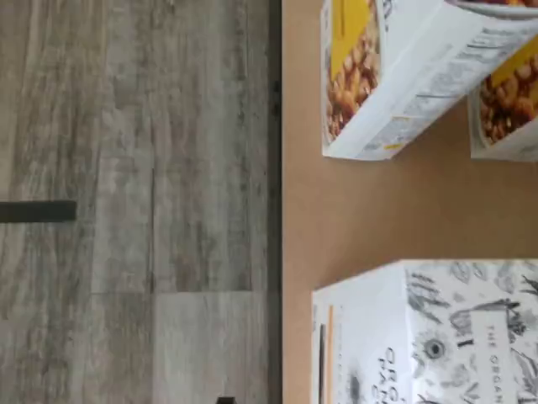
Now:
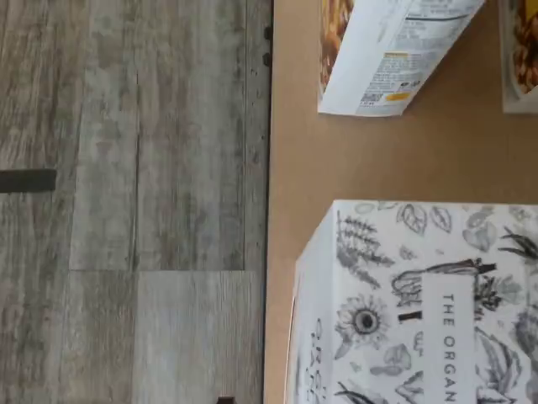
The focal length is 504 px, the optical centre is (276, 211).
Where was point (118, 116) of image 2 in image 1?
[134, 153]
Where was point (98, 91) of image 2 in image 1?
[115, 129]
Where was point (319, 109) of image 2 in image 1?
[324, 153]
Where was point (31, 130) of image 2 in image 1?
[52, 165]
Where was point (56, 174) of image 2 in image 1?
[77, 205]
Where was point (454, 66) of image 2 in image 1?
hidden
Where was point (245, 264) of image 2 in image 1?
[252, 285]
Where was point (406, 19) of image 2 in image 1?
[416, 96]
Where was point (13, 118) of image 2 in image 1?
[34, 153]
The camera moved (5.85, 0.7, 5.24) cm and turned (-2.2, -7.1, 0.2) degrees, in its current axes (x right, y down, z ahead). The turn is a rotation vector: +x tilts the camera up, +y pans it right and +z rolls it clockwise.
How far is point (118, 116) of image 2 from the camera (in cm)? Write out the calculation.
Match in image 1: (134, 153)
Lens distortion: small
Corrected for the turn = (134, 153) rotated by (2.2, 7.1, -0.2) degrees = (199, 135)
Shift in x = 199 - 118 = 81 px
Pixels from centre = 199 - 276 = -77 px
Depth = (focal length * move right - pixels from centre * move ahead) / shift = (504 * 5.85 - (-77) * 5.24) / 81 = (2948.4 - (-403.48)) / 81 = 3351.88 / 81 = 41.4 cm
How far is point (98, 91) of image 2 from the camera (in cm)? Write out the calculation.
Match in image 1: (115, 129)
Lens distortion: small
Corrected for the turn = (115, 129) rotated by (2.2, 7.1, -0.2) degrees = (180, 112)
Shift in x = 180 - 98 = 82 px
Pixels from centre = 180 - 276 = -96 px
Depth = (focal length * move right - pixels from centre * move ahead) / shift = (504 * 5.85 - (-96) * 5.24) / 82 = (2948.4 - (-503.04)) / 82 = 3451.44 / 82 = 42.1 cm
